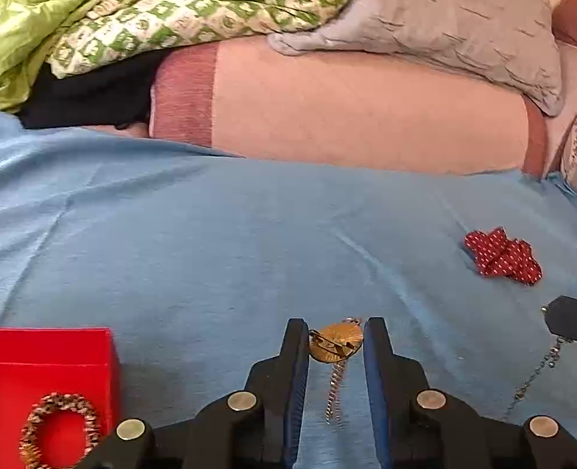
1. What's the depth of the point at column 509, row 55 in this frame?
58.5 cm.
2. Where along the depth axis is the point at column 451, row 58, counting from the camera?
57.8 cm.
3. What's the camera-distance offset of the point at column 504, row 94 beyond the point at column 73, row 214?
28.3 cm.
4. Length of the straight line joining the point at column 346, row 171 and the point at column 73, row 214?
38.5 cm.
5. Need depth of the point at column 289, row 88 from the camera.
54.4 cm.
6. Between the point at column 504, row 94 and the point at column 509, row 55, what's the distance?
8.9 cm.
